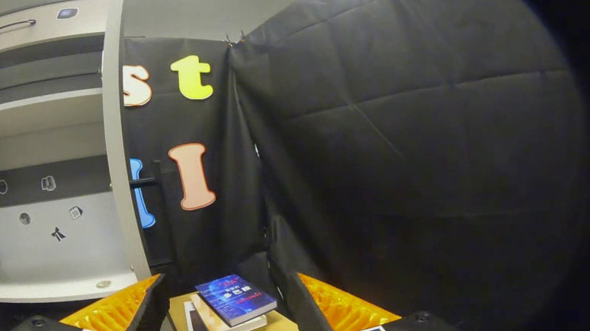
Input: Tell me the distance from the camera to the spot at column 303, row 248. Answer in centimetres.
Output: I'd say 103.6 cm.
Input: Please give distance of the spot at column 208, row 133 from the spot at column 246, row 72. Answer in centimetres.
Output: Just about 38.9 cm.
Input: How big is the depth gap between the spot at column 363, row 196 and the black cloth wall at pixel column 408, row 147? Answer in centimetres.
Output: Approximately 13.3 cm.
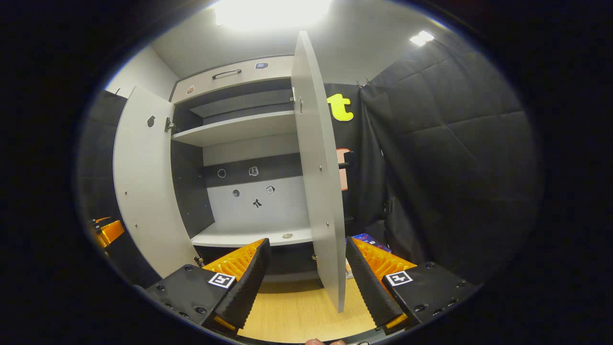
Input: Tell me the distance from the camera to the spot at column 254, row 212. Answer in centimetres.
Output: I'd say 68.0 cm.
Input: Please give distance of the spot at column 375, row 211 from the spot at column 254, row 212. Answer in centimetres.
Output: Just about 83.7 cm.
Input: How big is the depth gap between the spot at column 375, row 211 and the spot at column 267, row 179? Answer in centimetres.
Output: Approximately 34.5 cm.
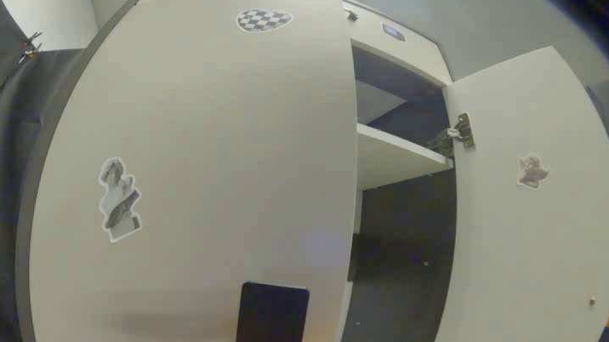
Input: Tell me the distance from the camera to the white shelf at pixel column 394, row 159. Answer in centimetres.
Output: I'd say 37.1 cm.
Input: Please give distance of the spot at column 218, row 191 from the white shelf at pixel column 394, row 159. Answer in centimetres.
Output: Just about 28.0 cm.
